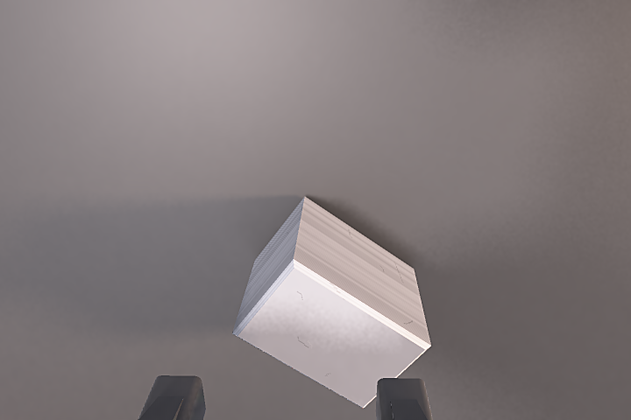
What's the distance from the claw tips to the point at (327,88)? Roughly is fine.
Around 3 inches
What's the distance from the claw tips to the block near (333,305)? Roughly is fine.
Around 1 inch
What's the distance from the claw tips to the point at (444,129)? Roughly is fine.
Around 4 inches
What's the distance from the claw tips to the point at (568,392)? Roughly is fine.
Around 5 inches
